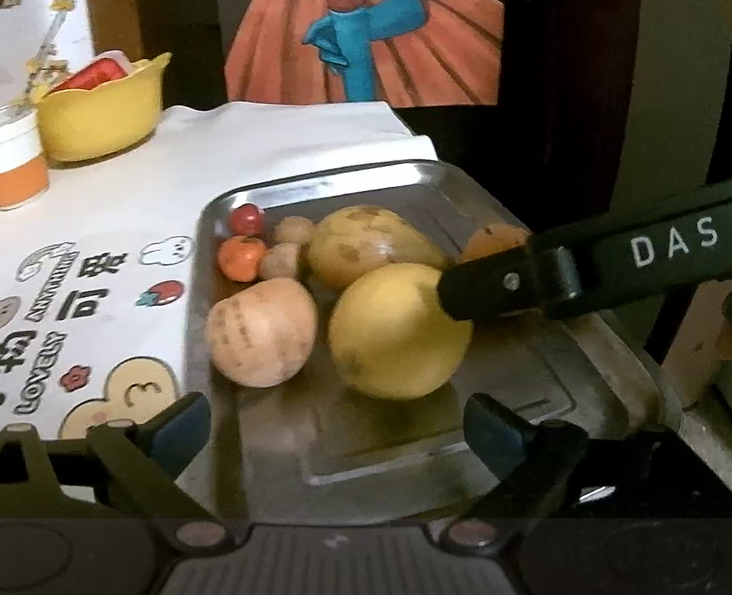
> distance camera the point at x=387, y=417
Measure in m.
0.190 m.
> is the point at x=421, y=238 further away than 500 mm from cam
No.
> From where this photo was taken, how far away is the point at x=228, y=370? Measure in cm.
18.7 cm.
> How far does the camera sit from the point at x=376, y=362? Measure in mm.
170 mm.
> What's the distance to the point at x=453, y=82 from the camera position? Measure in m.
0.920 m.
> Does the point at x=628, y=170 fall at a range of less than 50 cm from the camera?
No.
